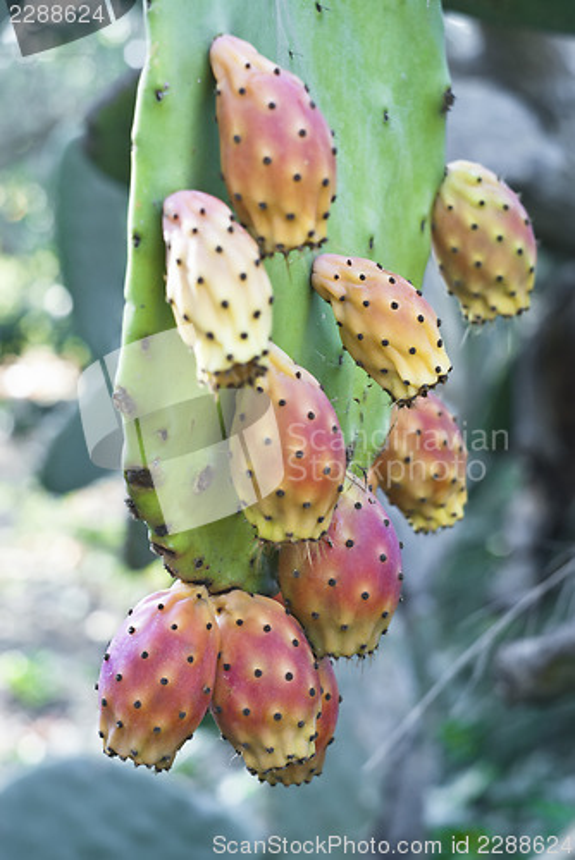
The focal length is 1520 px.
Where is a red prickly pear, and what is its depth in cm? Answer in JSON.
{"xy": [272, 148], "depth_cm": 52.3}
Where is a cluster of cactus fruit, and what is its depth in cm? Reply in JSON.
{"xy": [298, 437], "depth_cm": 51.7}
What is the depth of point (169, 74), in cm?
53.9
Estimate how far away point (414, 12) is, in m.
0.68
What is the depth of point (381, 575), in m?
0.55
